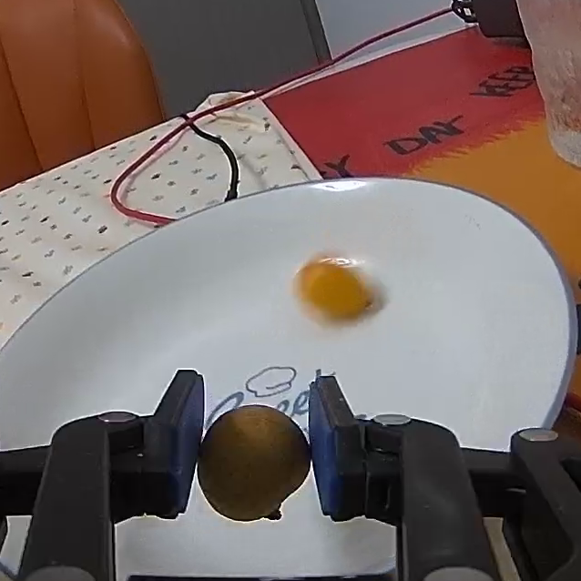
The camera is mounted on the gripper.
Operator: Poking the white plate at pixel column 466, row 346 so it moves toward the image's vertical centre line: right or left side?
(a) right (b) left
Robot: a
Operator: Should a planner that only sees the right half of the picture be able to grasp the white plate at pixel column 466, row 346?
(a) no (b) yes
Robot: b
